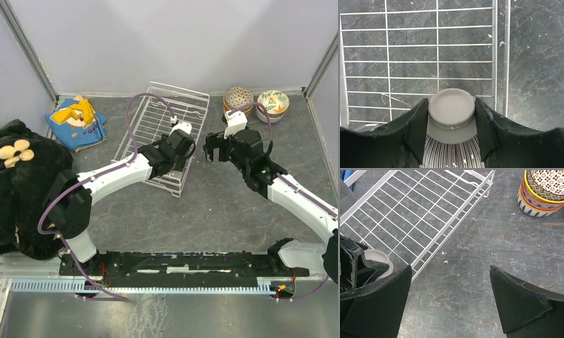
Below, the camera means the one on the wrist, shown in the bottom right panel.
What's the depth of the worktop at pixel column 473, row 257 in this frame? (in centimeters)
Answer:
34.6cm
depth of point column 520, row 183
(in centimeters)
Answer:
40.3cm
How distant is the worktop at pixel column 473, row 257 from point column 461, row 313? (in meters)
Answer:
0.134m
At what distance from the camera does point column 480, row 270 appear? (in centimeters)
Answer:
33.5cm
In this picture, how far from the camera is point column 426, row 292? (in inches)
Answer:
12.9in
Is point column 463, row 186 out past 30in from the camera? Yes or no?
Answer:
no
